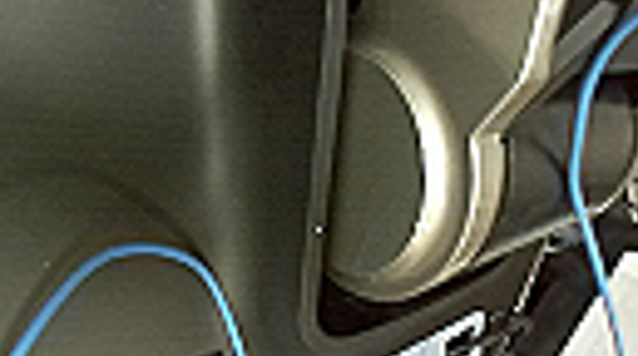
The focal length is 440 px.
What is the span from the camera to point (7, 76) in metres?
0.143

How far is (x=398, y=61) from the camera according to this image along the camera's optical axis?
16.9cm

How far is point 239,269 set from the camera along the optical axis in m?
0.211

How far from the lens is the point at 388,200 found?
176 millimetres

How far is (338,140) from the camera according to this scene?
0.635ft

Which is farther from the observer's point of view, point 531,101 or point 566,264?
point 566,264

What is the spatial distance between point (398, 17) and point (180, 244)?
0.130 m

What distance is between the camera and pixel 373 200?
0.183 meters

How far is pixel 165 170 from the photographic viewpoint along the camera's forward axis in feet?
0.602

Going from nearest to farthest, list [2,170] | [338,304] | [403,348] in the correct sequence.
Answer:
[2,170] → [338,304] → [403,348]

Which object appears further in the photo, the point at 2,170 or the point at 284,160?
the point at 284,160

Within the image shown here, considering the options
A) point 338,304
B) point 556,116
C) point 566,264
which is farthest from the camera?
point 566,264

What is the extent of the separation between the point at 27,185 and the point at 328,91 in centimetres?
11.7

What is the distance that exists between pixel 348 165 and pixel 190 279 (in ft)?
0.290

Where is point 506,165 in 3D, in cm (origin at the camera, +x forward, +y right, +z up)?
(16.6, 6.7, 0.4)

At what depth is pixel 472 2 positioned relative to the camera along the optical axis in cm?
15.2

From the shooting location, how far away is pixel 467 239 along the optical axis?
0.542 feet

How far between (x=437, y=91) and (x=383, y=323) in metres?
0.150

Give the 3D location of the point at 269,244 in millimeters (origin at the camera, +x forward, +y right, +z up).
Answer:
(206, -23, -31)

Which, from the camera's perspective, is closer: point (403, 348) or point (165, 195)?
point (165, 195)

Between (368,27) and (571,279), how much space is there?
3.549 feet

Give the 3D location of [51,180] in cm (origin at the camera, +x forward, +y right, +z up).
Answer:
(15.6, -9.9, -0.1)
